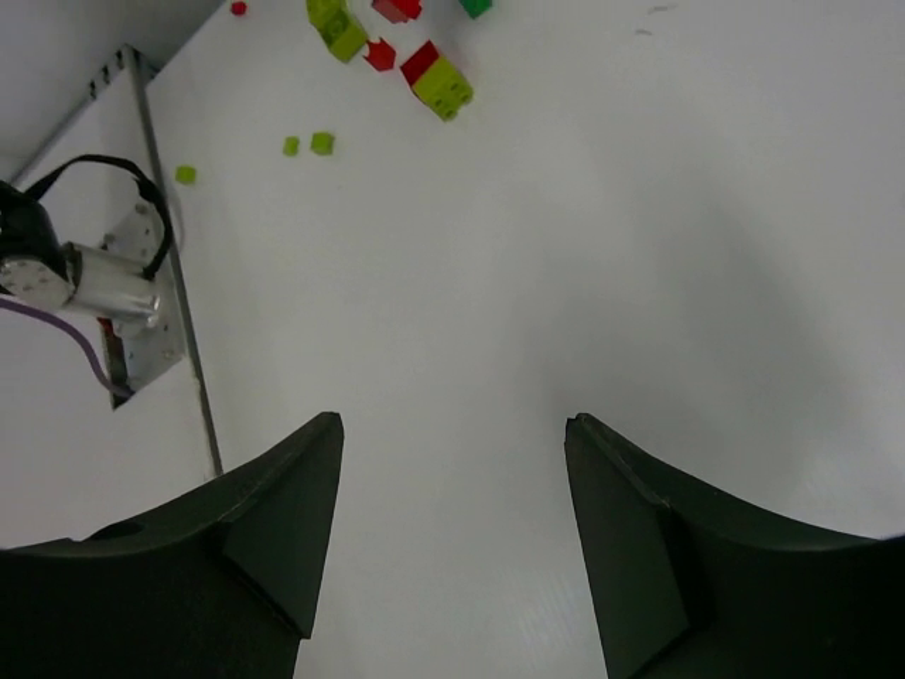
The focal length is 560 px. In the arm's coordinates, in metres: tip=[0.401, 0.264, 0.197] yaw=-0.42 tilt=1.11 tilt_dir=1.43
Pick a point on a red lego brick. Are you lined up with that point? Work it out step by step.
Red lego brick: at (422, 60)
Going straight down, the gripper lands at: (627, 439)
Gap right in the image ~ -0.123 m
Gap up in the image ~ 0.279 m
Image right, in the arm's axes = (cos(yaw), sin(yaw)) = (cos(-0.42), sin(-0.42)) = (0.913, -0.408)
Image up, in the arm's axes = (-sin(yaw), cos(yaw)) = (0.408, 0.913)
Move = gap right * image right + gap up * image up = -0.123 * (0.913, -0.408) + 0.279 * (0.408, 0.913) = (0.002, 0.305) m
Goal = tip + move = (0.401, 0.264) + (0.002, 0.305) = (0.403, 0.569) m
Length of the move = sqrt(0.002**2 + 0.305**2) = 0.305 m
Lined up (within 0.02 m)? 0.305 >= 0.02, so no
